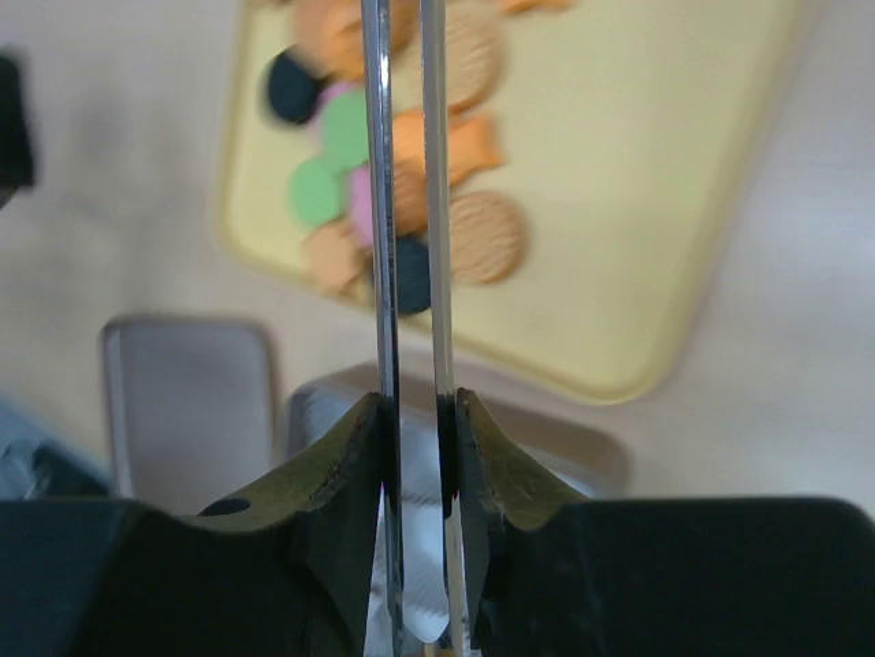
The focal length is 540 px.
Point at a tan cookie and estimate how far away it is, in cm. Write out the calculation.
Location: (487, 225)
Edge pixels: (488, 192), (488, 282)
Apparent size = 282 - 192 = 90 px
Physical size ≈ 4.6 cm
Depth = focal length × physical size / apparent size = 540 × 4.6 / 90 = 27.6 cm
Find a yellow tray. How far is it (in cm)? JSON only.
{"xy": [630, 103], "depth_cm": 25.0}
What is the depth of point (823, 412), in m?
0.235
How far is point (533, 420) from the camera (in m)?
0.284
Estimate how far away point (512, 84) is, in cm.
27.3
